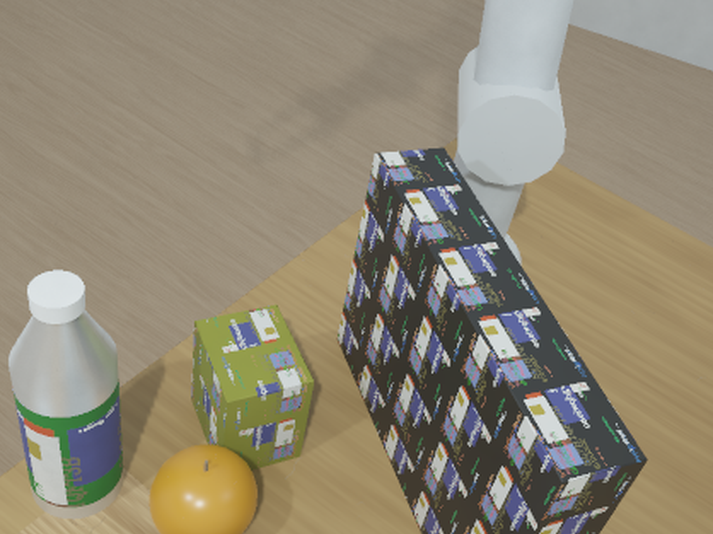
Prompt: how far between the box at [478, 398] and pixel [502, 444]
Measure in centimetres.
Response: 3.4 cm

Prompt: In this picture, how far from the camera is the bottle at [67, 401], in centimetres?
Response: 53.8 cm

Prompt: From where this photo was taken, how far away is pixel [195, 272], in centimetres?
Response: 198.4 cm

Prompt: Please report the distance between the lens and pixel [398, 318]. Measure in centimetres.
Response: 64.3 cm

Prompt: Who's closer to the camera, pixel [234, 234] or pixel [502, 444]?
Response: Pixel [502, 444]

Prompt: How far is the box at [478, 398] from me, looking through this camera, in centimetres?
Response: 53.8 cm

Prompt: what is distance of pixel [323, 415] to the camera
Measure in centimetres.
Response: 72.2 cm

